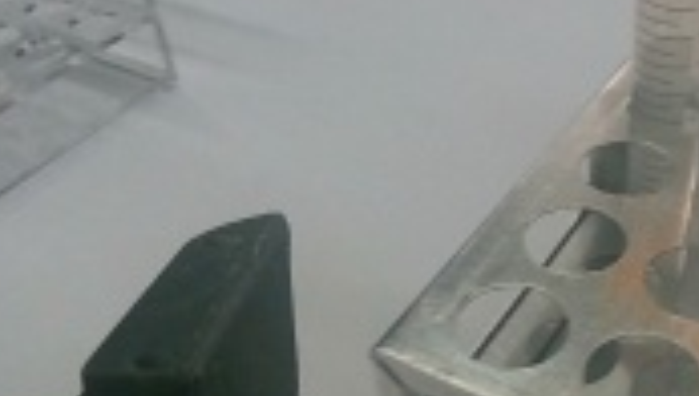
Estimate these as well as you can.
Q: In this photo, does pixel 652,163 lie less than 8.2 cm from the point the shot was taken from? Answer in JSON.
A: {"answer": false}
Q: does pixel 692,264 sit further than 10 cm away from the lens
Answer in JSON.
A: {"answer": true}
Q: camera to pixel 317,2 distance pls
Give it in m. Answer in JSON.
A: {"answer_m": 0.398}
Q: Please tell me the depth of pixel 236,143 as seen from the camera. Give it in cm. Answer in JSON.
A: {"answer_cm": 32.2}
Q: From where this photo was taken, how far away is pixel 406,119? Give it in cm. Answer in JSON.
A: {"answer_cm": 32.1}
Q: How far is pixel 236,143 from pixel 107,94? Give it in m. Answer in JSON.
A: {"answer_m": 0.062}
